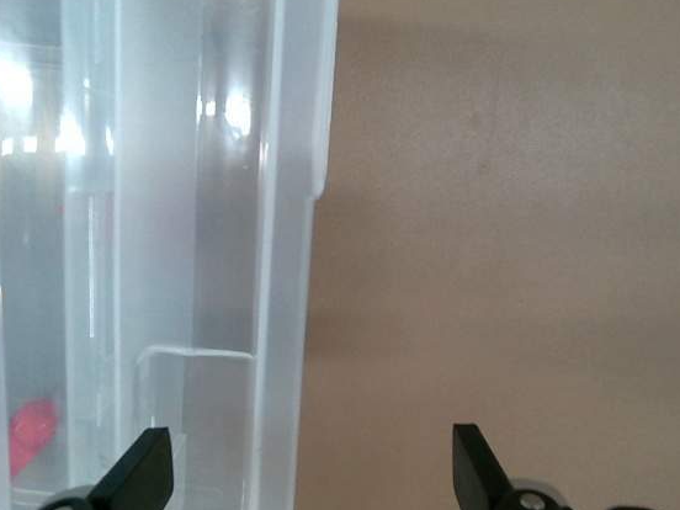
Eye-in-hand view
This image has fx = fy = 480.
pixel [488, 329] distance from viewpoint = 12.9 inches
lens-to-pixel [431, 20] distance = 11.5 inches
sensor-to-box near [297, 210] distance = 6.4 inches
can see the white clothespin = No
